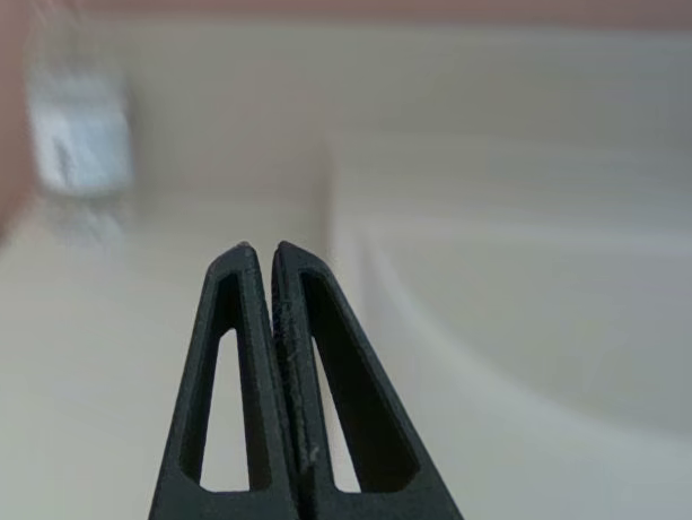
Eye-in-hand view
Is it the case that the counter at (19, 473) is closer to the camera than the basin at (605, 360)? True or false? True
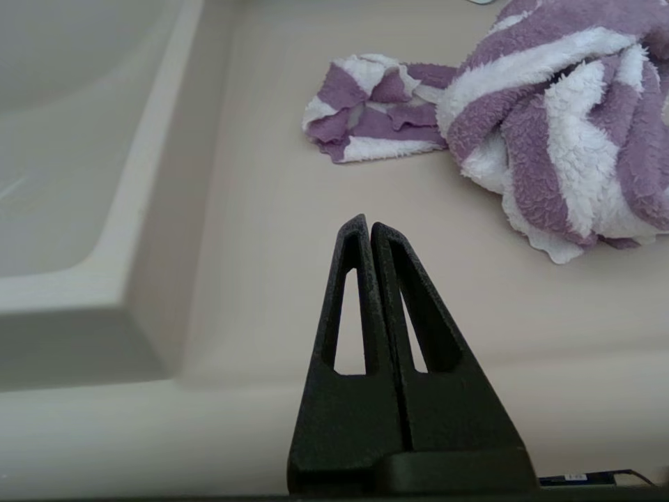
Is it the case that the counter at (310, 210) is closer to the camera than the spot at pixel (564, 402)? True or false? False
